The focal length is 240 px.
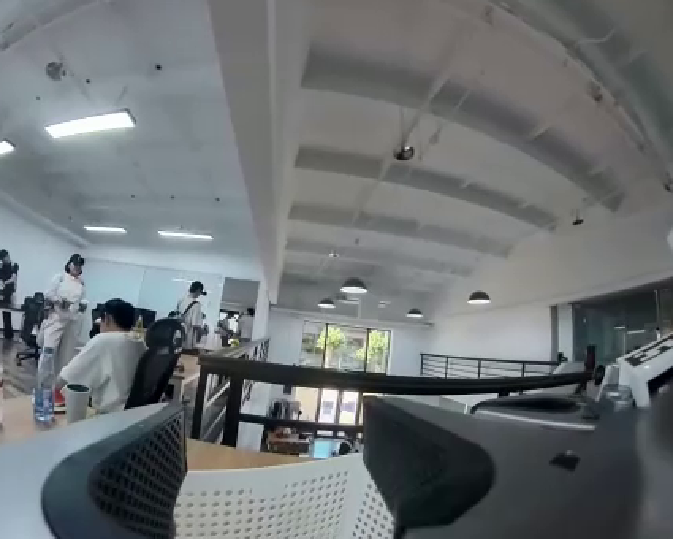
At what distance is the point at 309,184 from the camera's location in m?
4.226

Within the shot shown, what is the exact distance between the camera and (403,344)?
725.5cm

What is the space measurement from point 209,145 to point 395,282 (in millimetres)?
6158

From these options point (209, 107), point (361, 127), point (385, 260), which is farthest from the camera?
point (385, 260)

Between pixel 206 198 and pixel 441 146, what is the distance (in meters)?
4.343

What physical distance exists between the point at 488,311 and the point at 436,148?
5.083 m

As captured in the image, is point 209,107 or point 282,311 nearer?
point 209,107

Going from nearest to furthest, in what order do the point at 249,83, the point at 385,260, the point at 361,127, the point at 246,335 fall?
the point at 249,83 → the point at 361,127 → the point at 246,335 → the point at 385,260

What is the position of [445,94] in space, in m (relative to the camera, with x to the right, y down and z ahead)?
(1.291, -1.907, 2.345)

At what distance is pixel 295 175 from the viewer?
12.979 ft

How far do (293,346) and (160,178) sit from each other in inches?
214.14

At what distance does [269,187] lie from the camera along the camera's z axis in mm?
1640

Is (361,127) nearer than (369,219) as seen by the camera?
Yes

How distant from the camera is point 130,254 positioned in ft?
14.500

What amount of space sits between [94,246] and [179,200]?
112.62 inches

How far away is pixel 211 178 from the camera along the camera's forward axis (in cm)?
378.5

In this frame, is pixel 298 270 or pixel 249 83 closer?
pixel 249 83

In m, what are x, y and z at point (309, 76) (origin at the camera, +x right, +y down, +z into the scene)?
(-0.171, -1.964, 2.096)

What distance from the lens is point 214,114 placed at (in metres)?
2.525

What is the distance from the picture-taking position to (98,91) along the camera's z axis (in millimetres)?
1645

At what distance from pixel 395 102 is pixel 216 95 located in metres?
2.019

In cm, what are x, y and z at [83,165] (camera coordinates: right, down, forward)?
(-456.5, -212.7, 271.7)

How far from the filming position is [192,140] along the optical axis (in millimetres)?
2876
